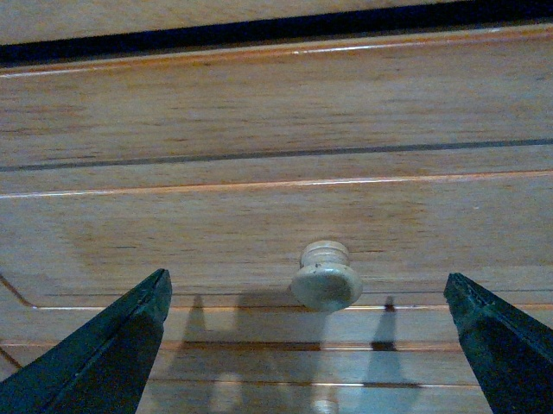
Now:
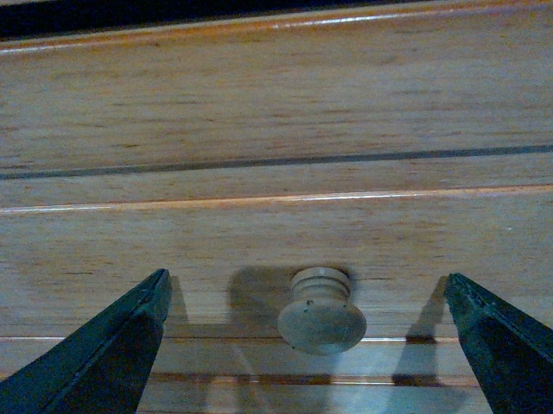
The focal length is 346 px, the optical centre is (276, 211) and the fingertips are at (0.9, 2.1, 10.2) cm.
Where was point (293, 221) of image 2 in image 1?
[305, 201]
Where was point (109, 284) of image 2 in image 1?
[149, 257]
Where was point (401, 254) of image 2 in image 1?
[390, 229]
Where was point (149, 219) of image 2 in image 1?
[188, 200]
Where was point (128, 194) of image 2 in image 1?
[172, 179]
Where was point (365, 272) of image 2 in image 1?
[362, 245]
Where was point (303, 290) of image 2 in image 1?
[312, 258]
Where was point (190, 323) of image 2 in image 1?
[215, 293]
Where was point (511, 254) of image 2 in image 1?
[480, 229]
